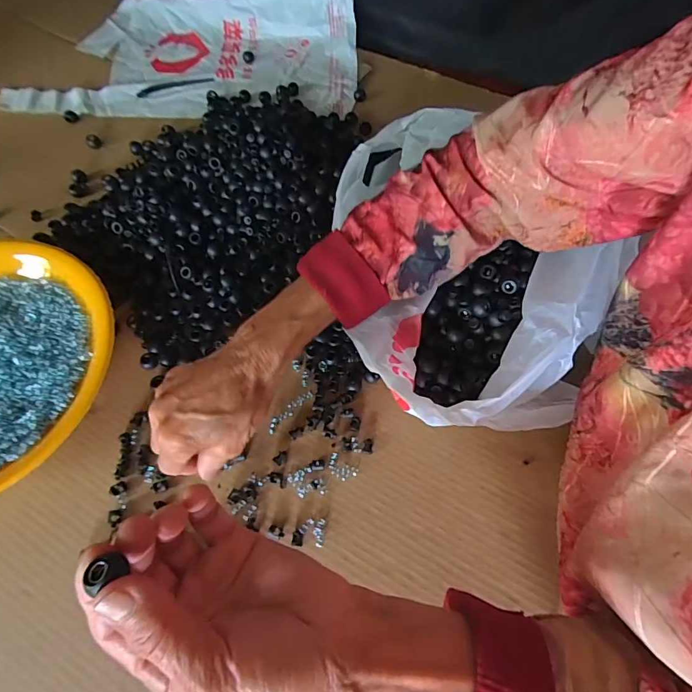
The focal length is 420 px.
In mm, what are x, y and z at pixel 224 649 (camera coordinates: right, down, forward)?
(-48, 118, 166)

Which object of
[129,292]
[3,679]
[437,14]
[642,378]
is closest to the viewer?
[642,378]

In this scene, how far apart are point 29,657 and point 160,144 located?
49.8 centimetres

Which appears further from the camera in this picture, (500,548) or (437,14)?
(437,14)

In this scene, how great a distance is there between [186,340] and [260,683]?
11.50 inches

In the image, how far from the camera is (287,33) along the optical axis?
1.940 feet

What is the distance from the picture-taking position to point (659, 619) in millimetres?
207

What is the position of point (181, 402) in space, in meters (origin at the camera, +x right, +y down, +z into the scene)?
(-0.108, 0.037, 0.274)

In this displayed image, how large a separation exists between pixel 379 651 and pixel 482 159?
0.915 feet

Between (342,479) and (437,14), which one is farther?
(437,14)

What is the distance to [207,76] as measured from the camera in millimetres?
564

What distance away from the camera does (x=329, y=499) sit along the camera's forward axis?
1.120 feet

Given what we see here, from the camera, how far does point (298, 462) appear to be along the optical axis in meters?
0.353

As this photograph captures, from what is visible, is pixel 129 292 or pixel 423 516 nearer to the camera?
pixel 423 516

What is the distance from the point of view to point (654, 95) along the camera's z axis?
19.5 centimetres

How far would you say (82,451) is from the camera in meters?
0.356

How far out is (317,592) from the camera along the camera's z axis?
202 millimetres

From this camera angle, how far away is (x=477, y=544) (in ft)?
1.073

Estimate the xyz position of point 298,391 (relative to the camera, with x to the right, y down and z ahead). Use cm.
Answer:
(-4.3, 4.1, 37.9)

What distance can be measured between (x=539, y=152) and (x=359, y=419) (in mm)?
239

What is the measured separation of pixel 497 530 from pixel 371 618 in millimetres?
169

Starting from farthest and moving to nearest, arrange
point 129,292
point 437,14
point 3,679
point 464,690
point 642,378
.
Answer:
point 437,14, point 129,292, point 3,679, point 642,378, point 464,690

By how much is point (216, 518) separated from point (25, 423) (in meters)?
0.221
